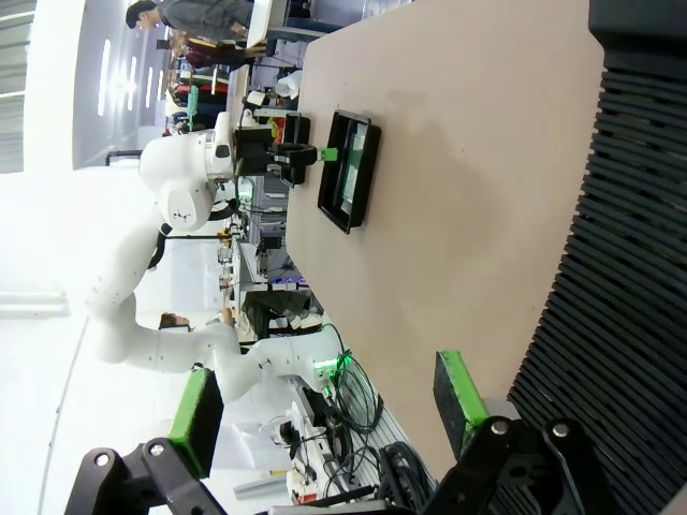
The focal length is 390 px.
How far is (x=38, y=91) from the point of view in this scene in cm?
274.6

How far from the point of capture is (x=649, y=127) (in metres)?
0.18

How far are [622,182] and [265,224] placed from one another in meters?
2.67

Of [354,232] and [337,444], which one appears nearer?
[354,232]

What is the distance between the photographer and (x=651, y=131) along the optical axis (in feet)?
0.60

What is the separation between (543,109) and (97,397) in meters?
3.63

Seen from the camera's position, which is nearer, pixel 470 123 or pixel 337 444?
pixel 470 123

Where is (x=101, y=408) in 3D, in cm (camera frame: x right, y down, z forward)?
(-205.1, 119.8, 267.5)

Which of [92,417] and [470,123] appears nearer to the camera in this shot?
[470,123]

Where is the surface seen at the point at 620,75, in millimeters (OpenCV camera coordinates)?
(189, -130, 195)

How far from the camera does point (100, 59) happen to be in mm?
3476

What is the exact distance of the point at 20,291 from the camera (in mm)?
3363

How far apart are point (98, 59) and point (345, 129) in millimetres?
4491

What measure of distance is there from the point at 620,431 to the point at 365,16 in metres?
2.79

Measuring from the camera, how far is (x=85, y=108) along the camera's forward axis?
339.0 centimetres

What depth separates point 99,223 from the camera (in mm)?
3582

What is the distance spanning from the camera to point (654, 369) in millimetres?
188
